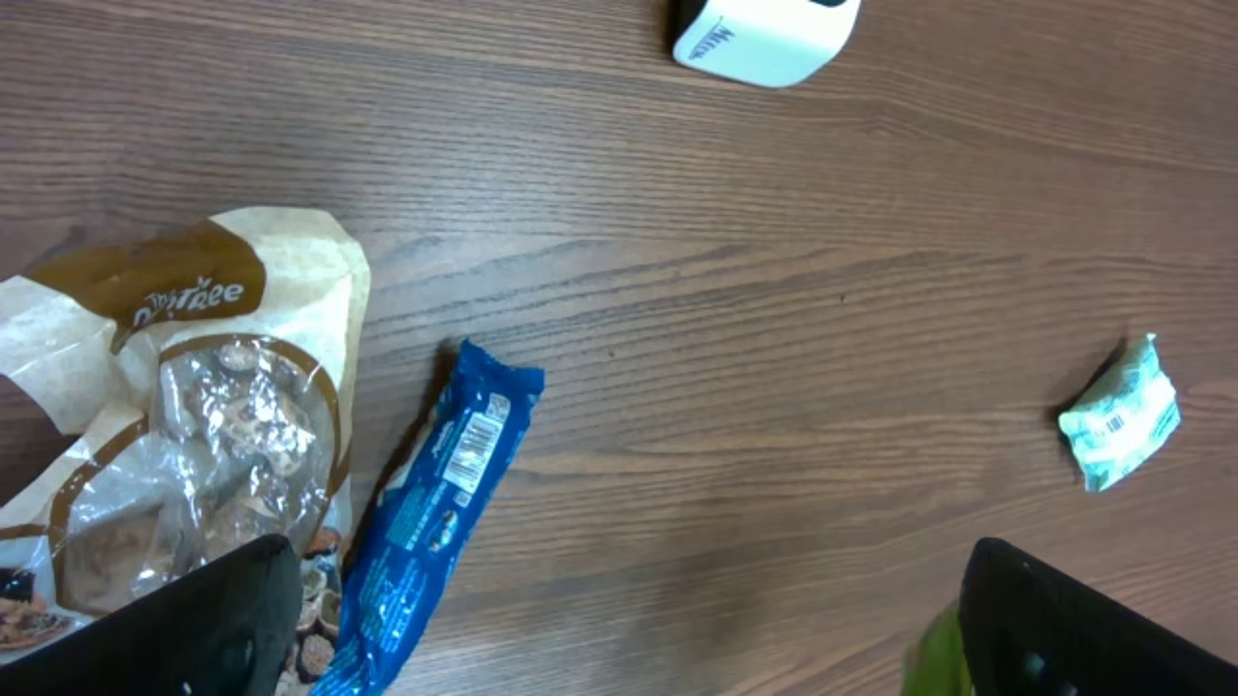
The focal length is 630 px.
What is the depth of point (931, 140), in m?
0.450
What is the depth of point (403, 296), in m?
0.316
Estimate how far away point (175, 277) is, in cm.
25.2
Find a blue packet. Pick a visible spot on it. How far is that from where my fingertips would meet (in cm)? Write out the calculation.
Where the fingertips would meet: at (614, 572), depth ~ 9.5 cm
Blue packet: at (436, 493), depth ~ 29.2 cm
Ahead = object depth - fingertip depth = 29.2 - 9.5 = 19.7 cm
Right of the fingertips ~ -8.5 cm
Down from the fingertips ~ 3.3 cm
Total distance = sqrt(ahead**2 + right**2 + down**2) = sqrt(19.7**2 + (-8.5)**2 + 3.3**2) = 21.7 cm
